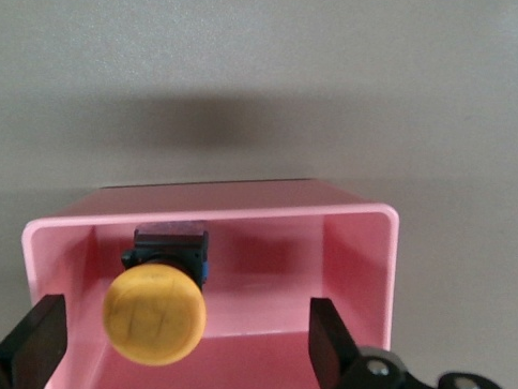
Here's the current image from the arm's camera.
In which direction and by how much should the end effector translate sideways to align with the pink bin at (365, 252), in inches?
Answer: About 3.0 in right.
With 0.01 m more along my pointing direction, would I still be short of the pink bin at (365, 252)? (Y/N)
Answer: Y
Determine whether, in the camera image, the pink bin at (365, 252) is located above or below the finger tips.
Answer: In the camera image, the pink bin at (365, 252) is above the finger tips.
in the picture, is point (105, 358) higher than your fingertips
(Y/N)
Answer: N.
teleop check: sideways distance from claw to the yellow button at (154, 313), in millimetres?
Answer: About 12 mm left.
